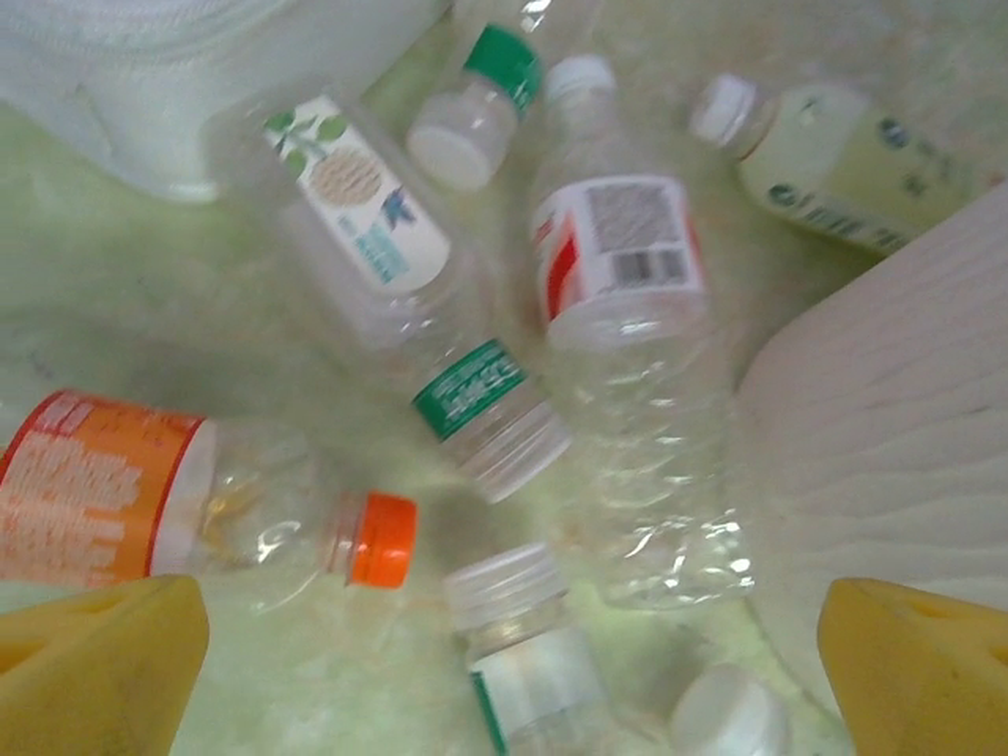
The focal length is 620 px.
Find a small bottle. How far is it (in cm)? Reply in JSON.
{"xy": [827, 161], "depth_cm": 30.3}
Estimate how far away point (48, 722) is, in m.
0.07
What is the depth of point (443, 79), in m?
0.26
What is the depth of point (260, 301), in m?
0.25
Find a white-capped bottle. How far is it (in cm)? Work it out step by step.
Location: (394, 292)
Endpoints: (252, 101), (534, 474)
Apparent size = √((534 − 252)² + (474 − 101)²) = 468 px
Actual size ≈ 16.1 cm
Depth = focal length × actual size ÷ apparent size = 620 × 16.1 ÷ 468 = 21.3 cm
